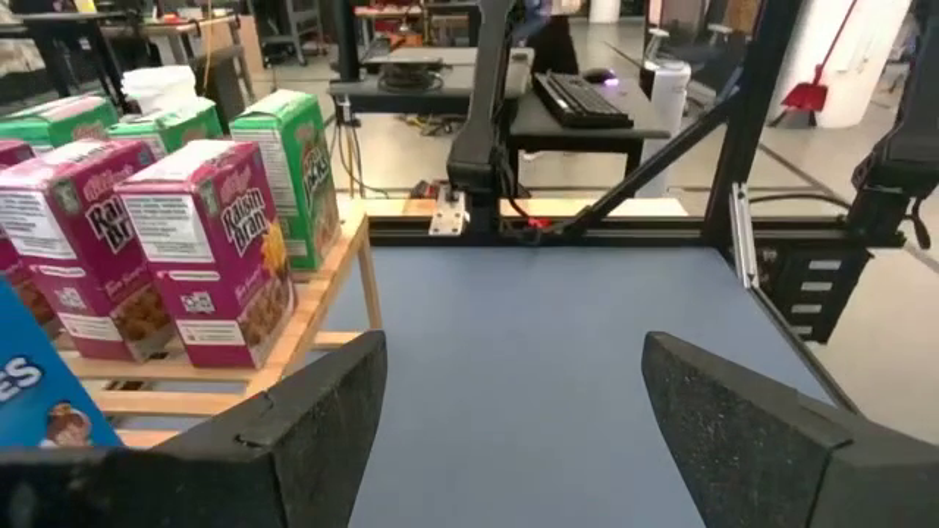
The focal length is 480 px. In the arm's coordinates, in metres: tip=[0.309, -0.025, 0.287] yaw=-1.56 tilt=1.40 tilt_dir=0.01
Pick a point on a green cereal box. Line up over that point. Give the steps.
Green cereal box: pixel (279, 123)
Spot straight below the gripper: below the image
Gap right in the image ≈ -0.141 m
Gap up in the image ≈ 0.240 m
Image right, in the arm's axes = (cos(yaw), sin(yaw)) = (cos(-1.56), sin(-1.56)) = (0.011, -1.000)
Image up, in the arm's axes = (-sin(yaw), cos(yaw)) = (1.000, 0.011)
Move = gap right × image right + gap up × image up = -0.141 × (0.011, -1.000) + 0.240 × (1.000, 0.011) = (0.238, 0.144) m
Goal = tip + move = (0.309, -0.025) + (0.238, 0.144) = (0.547, 0.119) m
Length of the move = √(0.238² + 0.144²) = 0.278 m
Lined up before the move (within 0.02 m)? 0.278 ≥ 0.02, so no
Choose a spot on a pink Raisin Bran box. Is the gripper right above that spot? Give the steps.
Pink Raisin Bran box: pixel (197, 200)
Spot straight below the gripper: below the image
Gap right in the image ≈ -0.144 m
Gap up in the image ≈ 0.129 m
Image right, in the arm's axes = (cos(yaw), sin(yaw)) = (cos(-1.56), sin(-1.56)) = (0.011, -1.000)
Image up, in the arm's axes = (-sin(yaw), cos(yaw)) = (1.000, 0.011)
Move = gap right × image right + gap up × image up = -0.144 × (0.011, -1.000) + 0.129 × (1.000, 0.011) = (0.127, 0.145) m
Goal = tip + move = (0.309, -0.025) + (0.127, 0.145) = (0.436, 0.120) m
Length of the move = √(0.127² + 0.145²) = 0.193 m
Lined up (within 0.02 m)? 0.193 ≥ 0.02, so no
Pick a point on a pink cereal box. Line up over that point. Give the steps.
Pink cereal box: pixel (63, 214)
Spot straight below the gripper: below the image
Gap right in the image ≈ -0.220 m
Gap up in the image ≈ 0.136 m
Image right, in the arm's axes = (cos(yaw), sin(yaw)) = (cos(-1.56), sin(-1.56)) = (0.011, -1.000)
Image up, in the arm's axes = (-sin(yaw), cos(yaw)) = (1.000, 0.011)
Move = gap right × image right + gap up × image up = -0.220 × (0.011, -1.000) + 0.136 × (1.000, 0.011) = (0.134, 0.221) m
Goal = tip + move = (0.309, -0.025) + (0.134, 0.221) = (0.443, 0.196) m
Length of the move = √(0.134² + 0.221²) = 0.258 m
Lined up before the move (within 0.02 m)? 0.258 ≥ 0.02, so no
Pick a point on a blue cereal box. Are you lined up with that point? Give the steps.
Blue cereal box: pixel (50, 415)
Spot straight below the gripper: below the image
Gap right in the image ≈ -0.176 m
Gap up in the image ≈ 0.045 m
Image right, in the arm's axes = (cos(yaw), sin(yaw)) = (cos(-1.56), sin(-1.56)) = (0.011, -1.000)
Image up, in the arm's axes = (-sin(yaw), cos(yaw)) = (1.000, 0.011)
Move = gap right × image right + gap up × image up = -0.176 × (0.011, -1.000) + 0.045 × (1.000, 0.011) = (0.043, 0.176) m
Goal = tip + move = (0.309, -0.025) + (0.043, 0.176) = (0.352, 0.151) m
Length of the move = √(0.043² + 0.176²) = 0.181 m
Lined up (within 0.02 m)? 0.181 ≥ 0.02, so no
